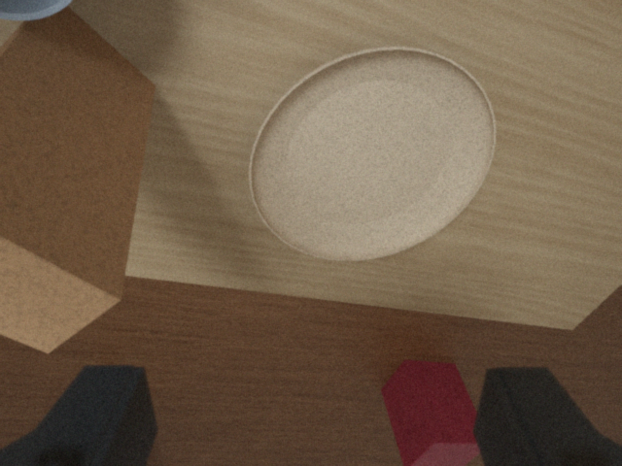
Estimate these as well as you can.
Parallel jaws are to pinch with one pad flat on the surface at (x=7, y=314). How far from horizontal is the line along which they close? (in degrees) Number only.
90

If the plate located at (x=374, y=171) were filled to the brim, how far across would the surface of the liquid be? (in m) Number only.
0.24

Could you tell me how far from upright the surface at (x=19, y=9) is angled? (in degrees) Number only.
1

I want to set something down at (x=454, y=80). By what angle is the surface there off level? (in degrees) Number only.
26

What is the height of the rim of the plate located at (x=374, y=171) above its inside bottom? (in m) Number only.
0.02

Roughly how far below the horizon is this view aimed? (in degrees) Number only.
47

